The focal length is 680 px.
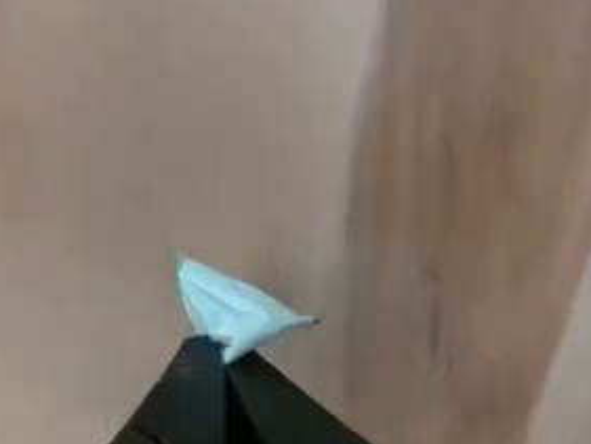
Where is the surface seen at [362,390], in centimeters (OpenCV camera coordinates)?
(1.2, 3.2, 13.3)

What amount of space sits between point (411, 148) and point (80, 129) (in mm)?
54

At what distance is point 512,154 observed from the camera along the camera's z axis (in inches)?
4.76

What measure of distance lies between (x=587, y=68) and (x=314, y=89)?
0.043 m

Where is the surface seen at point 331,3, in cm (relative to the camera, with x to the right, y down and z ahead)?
(0.5, -3.3, 10.8)

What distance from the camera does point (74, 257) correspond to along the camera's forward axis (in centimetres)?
11.5

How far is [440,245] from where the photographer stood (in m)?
0.125

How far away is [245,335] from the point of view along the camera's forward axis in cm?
10.7

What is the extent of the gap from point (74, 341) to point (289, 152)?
52 millimetres

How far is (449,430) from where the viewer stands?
0.454 feet

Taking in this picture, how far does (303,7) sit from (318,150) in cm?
2.2

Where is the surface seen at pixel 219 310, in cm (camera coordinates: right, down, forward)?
(-1.3, 1.5, 11.1)

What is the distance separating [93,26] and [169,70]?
0.044ft

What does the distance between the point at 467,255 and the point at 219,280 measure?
1.71 inches

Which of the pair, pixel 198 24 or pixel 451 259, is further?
pixel 451 259

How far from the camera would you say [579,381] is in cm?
13.9

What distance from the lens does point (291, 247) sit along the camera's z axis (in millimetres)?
120

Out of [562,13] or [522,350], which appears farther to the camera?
[522,350]

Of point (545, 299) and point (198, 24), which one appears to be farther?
point (545, 299)

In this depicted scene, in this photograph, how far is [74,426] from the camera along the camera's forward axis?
12.7 cm

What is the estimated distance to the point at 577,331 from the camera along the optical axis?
0.442 ft
